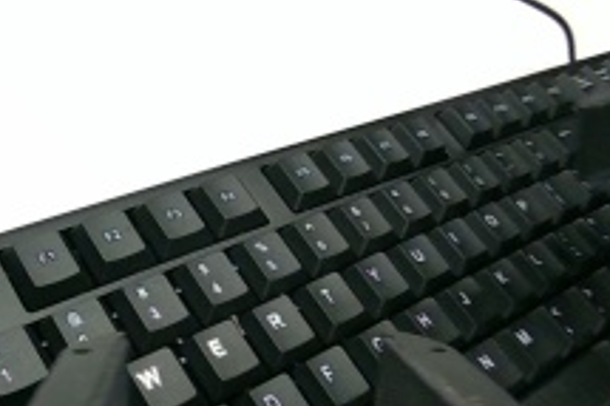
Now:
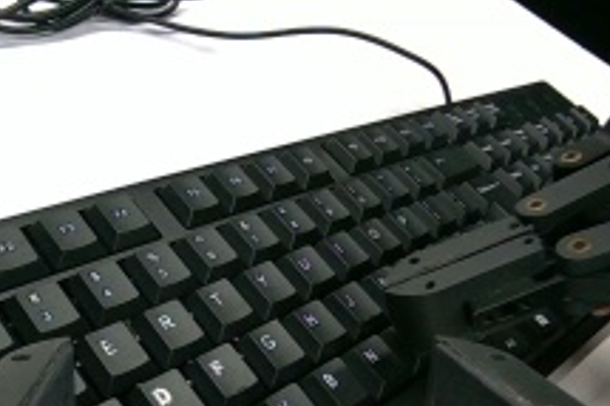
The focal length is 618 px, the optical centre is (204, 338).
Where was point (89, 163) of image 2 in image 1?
[186, 129]
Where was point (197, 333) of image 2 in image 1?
[307, 334]
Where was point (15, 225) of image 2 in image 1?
[119, 208]
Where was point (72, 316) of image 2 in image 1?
[180, 313]
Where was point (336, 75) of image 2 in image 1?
[446, 24]
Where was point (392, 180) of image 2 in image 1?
[512, 156]
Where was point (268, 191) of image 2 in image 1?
[379, 170]
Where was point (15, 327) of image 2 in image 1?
[124, 325]
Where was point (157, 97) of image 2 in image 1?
[255, 52]
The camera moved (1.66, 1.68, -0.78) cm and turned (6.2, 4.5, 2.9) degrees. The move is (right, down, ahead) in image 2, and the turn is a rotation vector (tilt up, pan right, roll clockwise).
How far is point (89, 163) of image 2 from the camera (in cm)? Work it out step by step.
In image 1: (186, 129)
Lens distortion: small
Without the rotation = (186, 129) rotated by (-6.2, -4.5, -2.9) degrees = (130, 203)
Parallax in x = 130 - 89 = 41 px
Pixels from centre = 130 - 204 = -74 px
Depth = (focal length * move right - pixels from centre * move ahead) / parallax = (618 * 1.66 - (-74) * (-0.78)) / 41 = (1025.88 - 57.72) / 41 = 968.16 / 41 = 23.6 cm
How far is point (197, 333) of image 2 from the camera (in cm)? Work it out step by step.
In image 1: (307, 334)
Lens distortion: small
Without the rotation = (307, 334) rotated by (-6.2, -4.5, -2.9) degrees = (259, 397)
Parallax in y = 397 - 333 = 64 px
Pixels from centre = 397 - 338 = 59 px
Depth = (focal length * move down - pixels from centre * move ahead) / parallax = (618 * 1.68 - 59 * (-0.78)) / 64 = (1038.24 - (-46.02)) / 64 = 1084.26 / 64 = 16.9 cm
